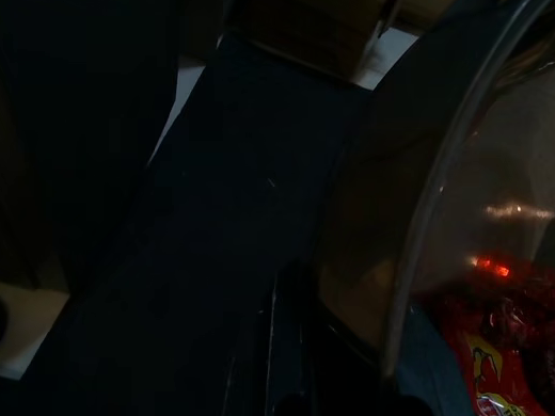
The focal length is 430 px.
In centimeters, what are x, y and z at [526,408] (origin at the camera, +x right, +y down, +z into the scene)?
(8.0, 6.4, 13.6)

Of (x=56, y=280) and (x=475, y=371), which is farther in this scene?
(x=56, y=280)

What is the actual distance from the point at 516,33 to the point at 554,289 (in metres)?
0.136

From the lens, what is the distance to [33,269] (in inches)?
26.19

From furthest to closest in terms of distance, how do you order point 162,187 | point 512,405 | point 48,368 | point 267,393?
point 162,187, point 48,368, point 512,405, point 267,393

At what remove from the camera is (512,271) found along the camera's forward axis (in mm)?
163

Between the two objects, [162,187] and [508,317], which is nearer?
[508,317]

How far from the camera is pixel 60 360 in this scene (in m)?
0.681

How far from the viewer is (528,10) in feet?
0.207

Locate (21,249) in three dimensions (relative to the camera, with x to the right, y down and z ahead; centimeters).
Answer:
(-35.9, 5.8, 61.3)

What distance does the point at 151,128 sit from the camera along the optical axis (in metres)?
0.857

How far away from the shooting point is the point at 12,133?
415mm

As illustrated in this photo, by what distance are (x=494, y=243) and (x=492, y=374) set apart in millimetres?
48

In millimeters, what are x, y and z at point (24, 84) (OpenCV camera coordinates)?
(-232, -113, 397)

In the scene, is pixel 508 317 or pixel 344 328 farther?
pixel 508 317

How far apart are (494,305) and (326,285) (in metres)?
0.107

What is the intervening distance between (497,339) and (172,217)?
30.56 inches

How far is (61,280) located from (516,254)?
2.247 feet

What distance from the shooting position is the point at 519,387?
140mm

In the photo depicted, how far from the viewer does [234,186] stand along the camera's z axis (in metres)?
0.937

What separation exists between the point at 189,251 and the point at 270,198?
21.1 cm

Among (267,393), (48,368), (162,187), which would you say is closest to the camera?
(267,393)

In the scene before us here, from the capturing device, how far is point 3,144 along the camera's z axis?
42.6cm
